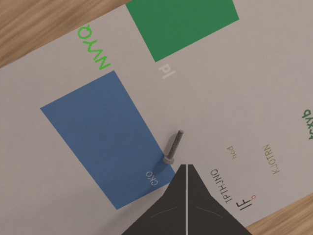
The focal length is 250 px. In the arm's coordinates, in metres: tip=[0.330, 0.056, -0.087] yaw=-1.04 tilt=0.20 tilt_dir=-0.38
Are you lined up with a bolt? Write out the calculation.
Bolt: at (173, 148)
Going straight down, the gripper lands at: (184, 165)
Offset right in the image ~ -0.005 m
Offset up in the image ~ 0.012 m
Image right, in the arm's axes = (cos(yaw), sin(yaw)) = (cos(-1.04), sin(-1.04)) = (0.506, -0.862)
Image up, in the arm's axes = (-sin(yaw), cos(yaw)) = (0.862, 0.506)
Move = offset right * image right + offset up * image up = -0.005 * (0.506, -0.862) + 0.012 * (0.862, 0.506) = (0.008, 0.010) m
New position = tip + move = (0.330, 0.056) + (0.008, 0.010) = (0.338, 0.066) m
Distance to move = sqrt(0.008**2 + 0.010**2) = 0.013 m
Lined up (within 0.02 m)? 0.013 < 0.02, so yes
